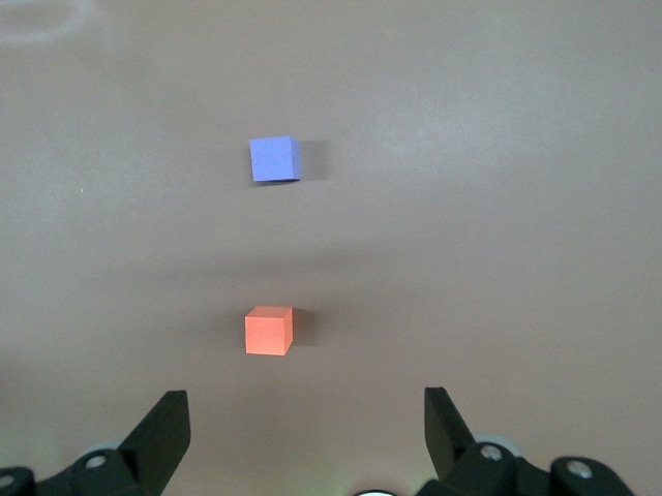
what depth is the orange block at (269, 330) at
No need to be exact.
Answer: The depth of the orange block at (269, 330) is 619 millimeters.
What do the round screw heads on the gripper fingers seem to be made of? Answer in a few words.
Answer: Shiny silver metal
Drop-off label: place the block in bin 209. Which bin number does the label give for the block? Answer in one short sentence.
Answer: The label says bin 209.
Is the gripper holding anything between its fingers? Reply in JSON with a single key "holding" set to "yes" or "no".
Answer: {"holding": "no"}
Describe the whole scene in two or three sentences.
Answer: A blue block and an orange block sit apart on a plain grey surface, with the blue one higher in the photo. Two black gripper fingers with silver screws reach in from the bottom corners.
